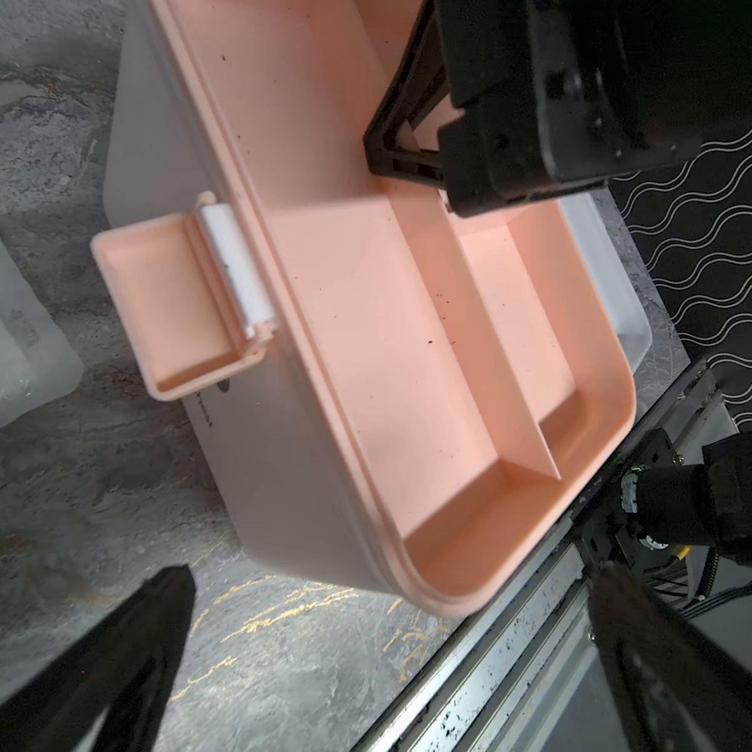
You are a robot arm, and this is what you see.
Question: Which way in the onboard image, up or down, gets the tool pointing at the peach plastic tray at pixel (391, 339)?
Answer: up

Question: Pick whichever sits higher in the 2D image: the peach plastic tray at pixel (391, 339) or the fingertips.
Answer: the peach plastic tray at pixel (391, 339)

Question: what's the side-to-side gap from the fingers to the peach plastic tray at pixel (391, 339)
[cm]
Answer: left 0.2 centimetres

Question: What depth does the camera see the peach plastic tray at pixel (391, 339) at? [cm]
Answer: 17.4 centimetres

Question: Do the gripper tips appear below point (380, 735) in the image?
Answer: no

